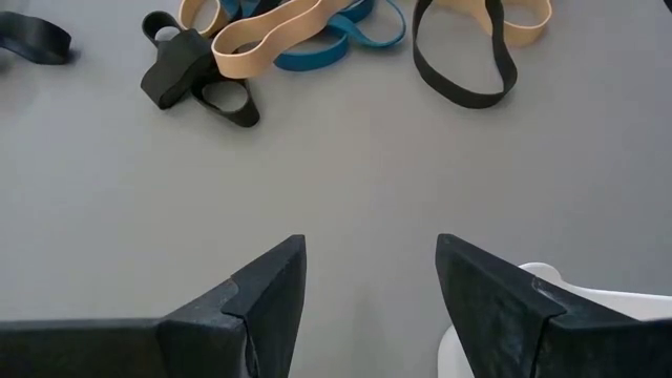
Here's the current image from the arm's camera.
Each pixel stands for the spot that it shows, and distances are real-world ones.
The Euclidean distance from the spot at pixel [108, 239] to the spot at pixel [153, 300] measures 48 millimetres.
From the spot at pixel [528, 328] to the spot at pixel [74, 223] it is 234 millimetres.
The depth of the spot at pixel [108, 239] minus the depth of the spot at pixel [528, 328] comes out to 131 millimetres.
The estimated depth of the spot at pixel [655, 177] from the camera is 200 millimetres.
From the viewpoint of this photo, the spot at pixel [153, 300] is 178 millimetres away.
The range from the camera to the spot at pixel [24, 20] is 235 millimetres.
Looking through the camera, the spot at pixel [492, 179] is about 203 millimetres away.
The spot at pixel [74, 223] appears at a camera distance of 197 millimetres.
